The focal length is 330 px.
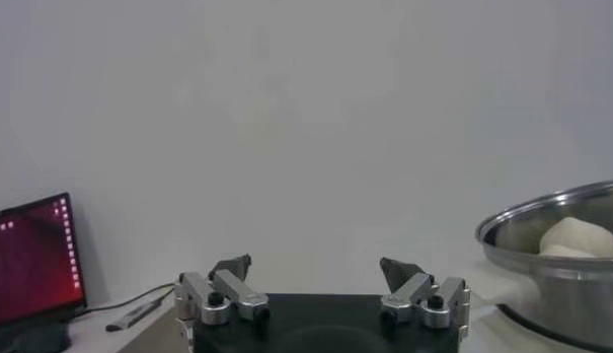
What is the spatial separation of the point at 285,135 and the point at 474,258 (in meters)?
0.441

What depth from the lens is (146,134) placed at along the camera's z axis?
71.3 centimetres

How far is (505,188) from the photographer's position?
63.4 centimetres

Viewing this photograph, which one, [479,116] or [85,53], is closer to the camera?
[479,116]

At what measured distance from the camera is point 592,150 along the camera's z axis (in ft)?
2.024

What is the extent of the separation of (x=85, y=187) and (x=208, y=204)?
0.952ft

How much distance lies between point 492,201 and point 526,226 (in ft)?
0.687

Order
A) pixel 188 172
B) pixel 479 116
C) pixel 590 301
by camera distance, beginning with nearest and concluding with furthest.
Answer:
pixel 590 301 < pixel 479 116 < pixel 188 172

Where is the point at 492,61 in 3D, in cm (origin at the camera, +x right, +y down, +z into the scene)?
(35.3, -21.7, 63.3)

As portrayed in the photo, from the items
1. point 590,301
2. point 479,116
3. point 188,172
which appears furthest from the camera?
point 188,172

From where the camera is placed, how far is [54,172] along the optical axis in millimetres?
742

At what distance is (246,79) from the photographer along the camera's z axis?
68.5 centimetres

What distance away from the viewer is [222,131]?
693 mm

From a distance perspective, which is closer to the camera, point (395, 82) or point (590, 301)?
point (590, 301)

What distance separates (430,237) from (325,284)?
0.744 ft

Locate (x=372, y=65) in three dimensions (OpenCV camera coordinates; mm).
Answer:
(129, -217, 657)

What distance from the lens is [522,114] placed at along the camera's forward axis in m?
0.629

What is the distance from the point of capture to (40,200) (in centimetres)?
72.0

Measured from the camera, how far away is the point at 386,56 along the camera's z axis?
0.654m

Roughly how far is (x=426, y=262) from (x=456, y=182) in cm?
16.6

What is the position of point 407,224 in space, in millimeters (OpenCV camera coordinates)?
(198, 95, 654)

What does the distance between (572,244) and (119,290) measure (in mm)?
824
